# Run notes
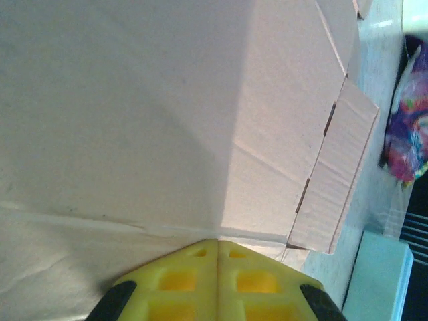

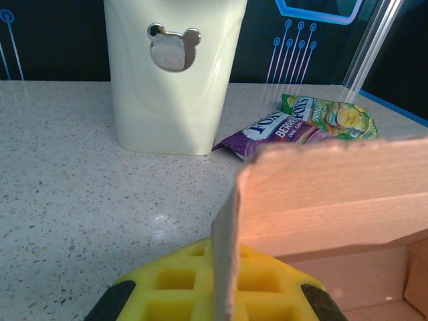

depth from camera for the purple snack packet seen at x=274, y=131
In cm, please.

31.0cm

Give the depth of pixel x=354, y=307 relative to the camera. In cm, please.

17.3cm

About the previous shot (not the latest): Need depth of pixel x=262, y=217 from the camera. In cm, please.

12.0cm

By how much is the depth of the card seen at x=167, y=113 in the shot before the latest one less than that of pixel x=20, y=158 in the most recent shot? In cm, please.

18.4cm

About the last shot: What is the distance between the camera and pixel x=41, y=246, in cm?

18.5cm

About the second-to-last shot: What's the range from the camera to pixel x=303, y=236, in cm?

15.1cm

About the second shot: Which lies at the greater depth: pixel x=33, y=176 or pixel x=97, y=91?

Pixel x=97, y=91

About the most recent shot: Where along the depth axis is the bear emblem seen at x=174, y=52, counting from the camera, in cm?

23.8cm

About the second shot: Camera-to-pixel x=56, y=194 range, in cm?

22.8cm

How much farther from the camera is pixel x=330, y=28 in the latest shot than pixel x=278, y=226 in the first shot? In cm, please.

49.6cm

